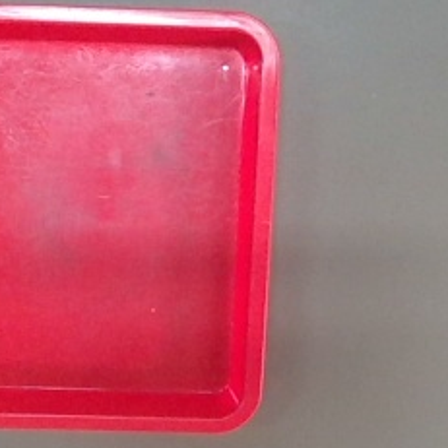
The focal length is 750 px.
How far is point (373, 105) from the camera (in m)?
0.595
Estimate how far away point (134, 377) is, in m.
0.634
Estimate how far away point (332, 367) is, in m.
0.637
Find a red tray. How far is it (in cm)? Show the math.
Location: (101, 138)
Opposite edges: (90, 427), (104, 8)
Span in pixels = √((104 − 90)² + (427 − 8)²) = 419 px
Actual span ≈ 33.0 cm
Depth = focal length × actual span ÷ span in pixels = 750 × 33.0 ÷ 419 = 59.1 cm
